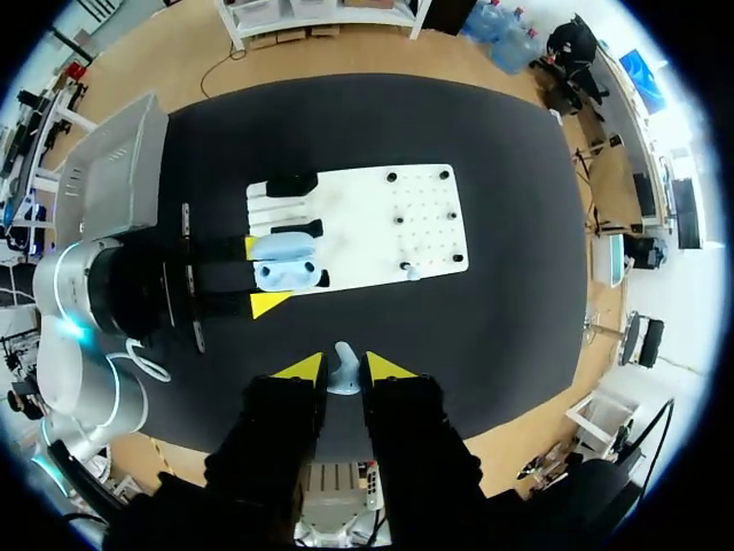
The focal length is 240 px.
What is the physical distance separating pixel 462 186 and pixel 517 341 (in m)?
0.284

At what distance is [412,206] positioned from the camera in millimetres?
316

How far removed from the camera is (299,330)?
0.321m

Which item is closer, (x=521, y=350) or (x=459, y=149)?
(x=459, y=149)

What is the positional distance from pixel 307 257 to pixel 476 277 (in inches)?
10.69

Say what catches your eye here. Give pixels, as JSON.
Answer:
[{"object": "pale blue earbud", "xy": [344, 372]}]

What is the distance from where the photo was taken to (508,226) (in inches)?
13.09

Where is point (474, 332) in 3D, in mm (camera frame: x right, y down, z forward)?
(190, 101, 337)

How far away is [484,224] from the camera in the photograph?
33.0cm

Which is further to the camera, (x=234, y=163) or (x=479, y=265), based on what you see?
(x=479, y=265)

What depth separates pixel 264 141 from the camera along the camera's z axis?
30.5 centimetres

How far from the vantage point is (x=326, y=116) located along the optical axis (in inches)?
12.15

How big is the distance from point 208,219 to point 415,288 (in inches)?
12.41

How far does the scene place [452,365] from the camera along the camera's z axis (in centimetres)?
33.8

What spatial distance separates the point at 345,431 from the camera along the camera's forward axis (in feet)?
1.096

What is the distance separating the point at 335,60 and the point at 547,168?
129.9 centimetres

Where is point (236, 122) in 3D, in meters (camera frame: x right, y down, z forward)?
(-0.182, -0.229, 0.300)

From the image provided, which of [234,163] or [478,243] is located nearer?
[234,163]
